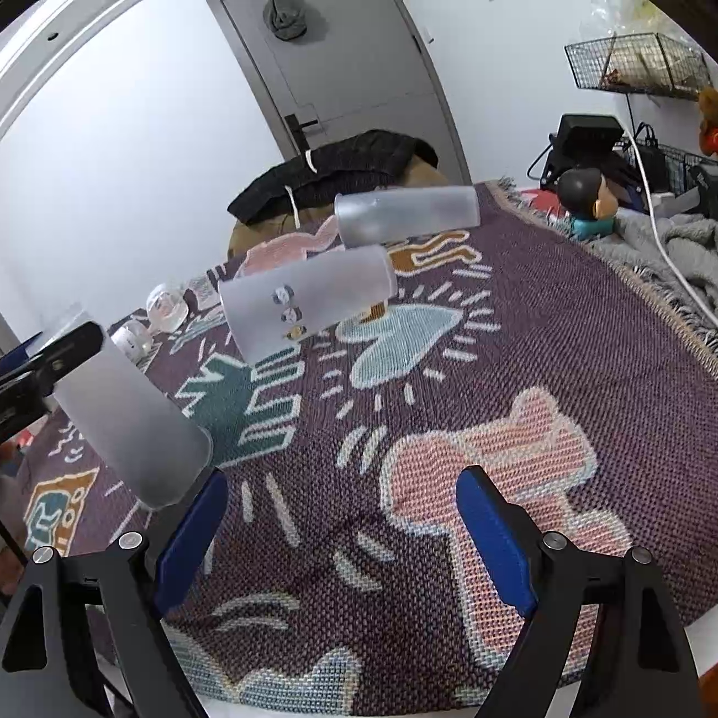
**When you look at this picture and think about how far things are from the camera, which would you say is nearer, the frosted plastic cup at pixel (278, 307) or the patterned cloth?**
The patterned cloth

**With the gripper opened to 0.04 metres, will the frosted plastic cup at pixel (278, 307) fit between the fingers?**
No

